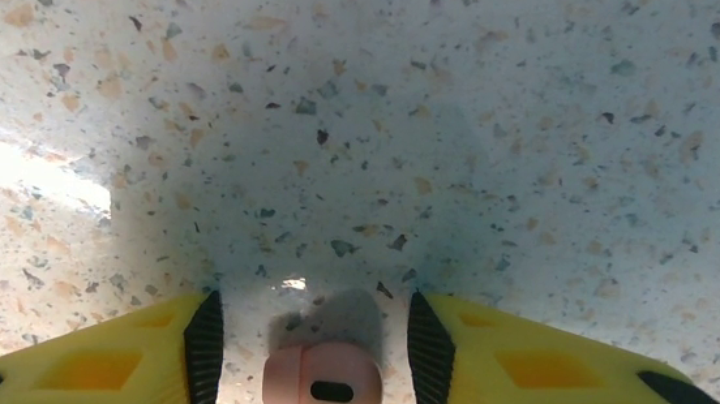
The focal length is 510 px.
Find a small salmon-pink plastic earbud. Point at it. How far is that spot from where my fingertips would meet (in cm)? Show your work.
Where the fingertips would meet: at (314, 318), depth ~ 9.3 cm
Small salmon-pink plastic earbud: at (324, 387), depth ~ 8.8 cm
Ahead = object depth - fingertip depth = 8.8 - 9.3 = -0.5 cm
Right of the fingertips ~ 0.2 cm
Down from the fingertips ~ 1.0 cm
Straight-line distance = sqrt(ahead**2 + right**2 + down**2) = sqrt((-0.5)**2 + 0.2**2 + 1.0**2) = 1.1 cm
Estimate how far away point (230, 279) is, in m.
0.091
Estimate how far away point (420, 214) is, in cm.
8.8
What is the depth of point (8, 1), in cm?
7.5
